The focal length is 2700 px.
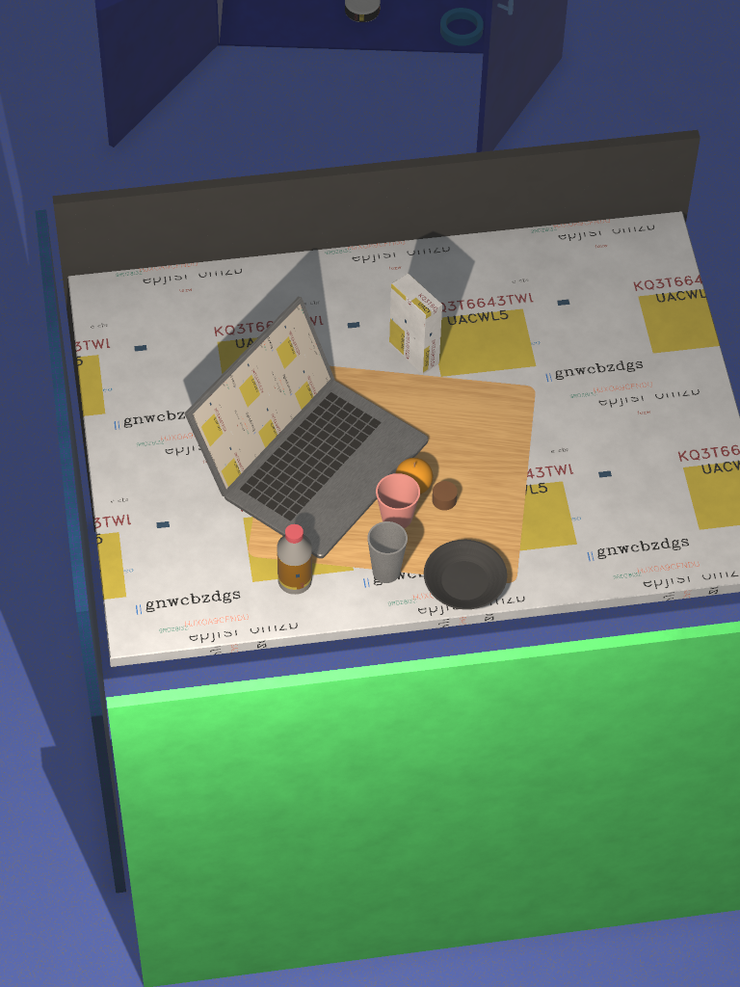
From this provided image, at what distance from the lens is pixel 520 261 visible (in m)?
4.99

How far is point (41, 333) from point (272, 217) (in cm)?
118.0

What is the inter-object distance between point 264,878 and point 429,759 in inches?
18.04

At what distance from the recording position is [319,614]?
4546 millimetres

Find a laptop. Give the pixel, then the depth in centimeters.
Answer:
(297, 436), 474.1 centimeters

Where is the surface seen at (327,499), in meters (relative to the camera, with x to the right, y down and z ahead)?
(-0.074, 0.011, 4.665)

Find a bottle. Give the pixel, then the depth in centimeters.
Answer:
(294, 561), 448.4 centimeters

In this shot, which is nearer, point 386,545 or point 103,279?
point 386,545

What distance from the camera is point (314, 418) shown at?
15.624 ft

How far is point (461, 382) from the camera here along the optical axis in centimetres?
482.9

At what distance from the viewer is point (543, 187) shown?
495.0 cm

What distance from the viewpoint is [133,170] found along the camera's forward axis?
6.22m

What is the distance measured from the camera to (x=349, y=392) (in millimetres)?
4797

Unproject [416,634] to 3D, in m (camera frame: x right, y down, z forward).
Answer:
(0.095, 0.288, 5.511)

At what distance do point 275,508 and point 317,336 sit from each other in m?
0.32

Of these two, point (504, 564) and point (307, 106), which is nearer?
point (504, 564)

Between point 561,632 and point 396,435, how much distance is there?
0.93 m

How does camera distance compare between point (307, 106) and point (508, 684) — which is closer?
point (508, 684)

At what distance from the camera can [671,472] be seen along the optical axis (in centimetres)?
472.3
